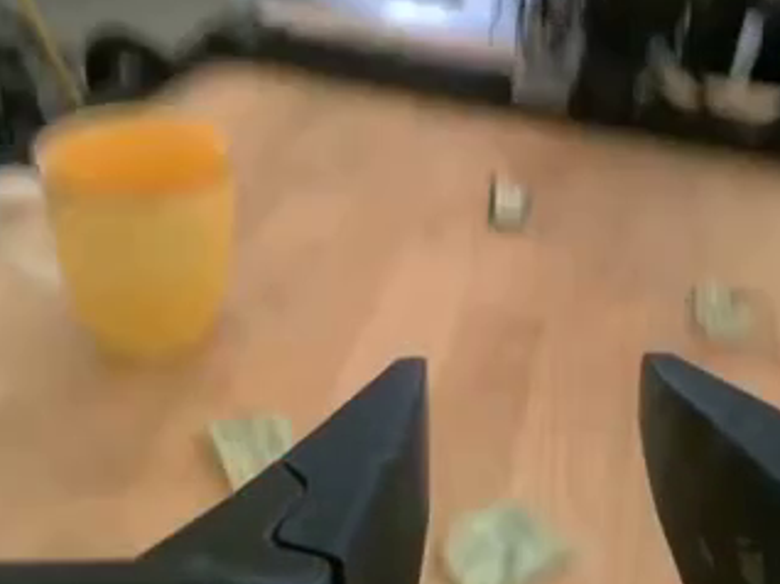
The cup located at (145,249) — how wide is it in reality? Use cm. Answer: Approx. 11.2 centimetres
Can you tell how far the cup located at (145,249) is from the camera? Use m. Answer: Approx. 0.350 metres
